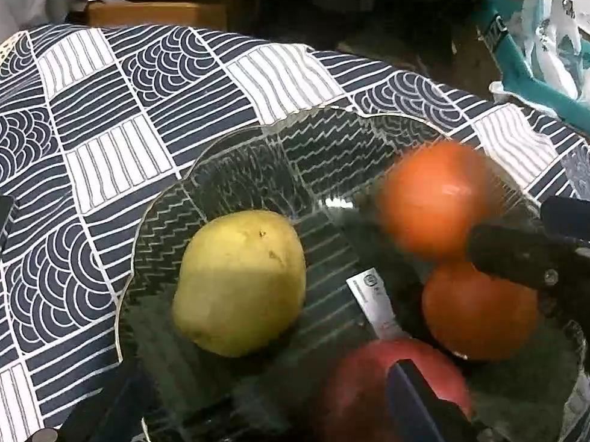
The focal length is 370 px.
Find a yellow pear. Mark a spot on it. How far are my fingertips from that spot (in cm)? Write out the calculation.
Where the fingertips would meet: at (265, 359), depth ≈ 13.1 cm
Yellow pear: at (239, 282), depth ≈ 15.7 cm
Ahead = object depth − fingertip depth = 15.7 − 13.1 = 2.6 cm
Right of the fingertips ≈ -1.1 cm
Down from the fingertips ≈ -2.7 cm
Straight-line distance = √(ahead² + right² + down²) = √(2.6² + (-1.1)² + (-2.7)²) = 3.9 cm
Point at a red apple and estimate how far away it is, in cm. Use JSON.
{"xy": [366, 412], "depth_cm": 13.5}
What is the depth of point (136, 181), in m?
0.237
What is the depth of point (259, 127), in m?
0.250
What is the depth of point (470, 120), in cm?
24.9
